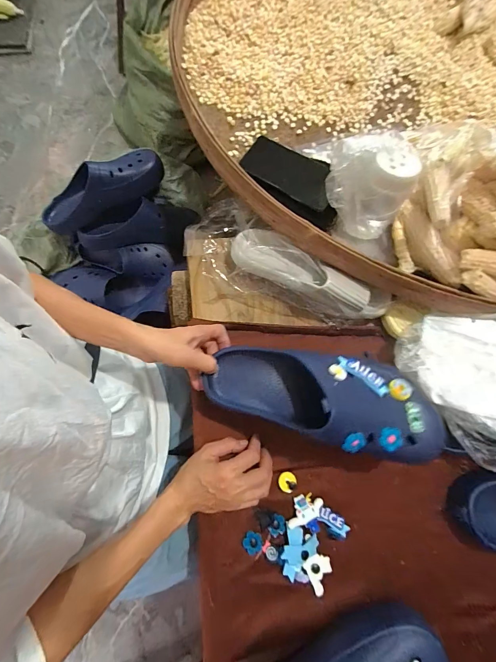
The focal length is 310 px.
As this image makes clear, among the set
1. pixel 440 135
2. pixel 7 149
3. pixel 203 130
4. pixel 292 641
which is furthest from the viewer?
pixel 7 149

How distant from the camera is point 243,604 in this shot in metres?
0.43

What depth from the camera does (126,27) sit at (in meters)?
1.10

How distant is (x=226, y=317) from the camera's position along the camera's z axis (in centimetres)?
52.9

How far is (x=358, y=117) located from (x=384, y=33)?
26.5cm

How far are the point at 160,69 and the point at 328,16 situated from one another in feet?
2.40

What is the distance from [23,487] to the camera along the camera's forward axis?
26.9 cm

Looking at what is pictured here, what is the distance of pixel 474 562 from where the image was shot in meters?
0.48

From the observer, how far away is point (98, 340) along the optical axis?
39.5 cm

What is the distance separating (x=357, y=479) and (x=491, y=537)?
0.559ft

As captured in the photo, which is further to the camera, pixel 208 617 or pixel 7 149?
pixel 7 149

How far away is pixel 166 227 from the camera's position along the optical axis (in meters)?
0.79

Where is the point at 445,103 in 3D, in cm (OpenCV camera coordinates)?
(40.2, -47.1, 63.6)

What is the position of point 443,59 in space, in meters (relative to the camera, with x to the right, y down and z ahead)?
(0.414, -0.584, 0.650)

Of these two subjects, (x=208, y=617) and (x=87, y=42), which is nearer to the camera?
(x=208, y=617)

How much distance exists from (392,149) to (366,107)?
27.5 cm

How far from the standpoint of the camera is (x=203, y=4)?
65.3 cm

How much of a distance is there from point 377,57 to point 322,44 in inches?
4.85

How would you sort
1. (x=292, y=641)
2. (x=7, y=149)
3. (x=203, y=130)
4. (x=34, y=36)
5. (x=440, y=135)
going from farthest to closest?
(x=34, y=36)
(x=7, y=149)
(x=440, y=135)
(x=203, y=130)
(x=292, y=641)

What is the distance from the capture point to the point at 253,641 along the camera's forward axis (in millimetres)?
429

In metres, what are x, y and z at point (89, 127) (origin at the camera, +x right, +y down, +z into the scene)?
(-0.798, -1.026, 1.429)

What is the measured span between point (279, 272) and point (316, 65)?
1.638 feet

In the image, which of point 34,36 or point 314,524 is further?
point 34,36
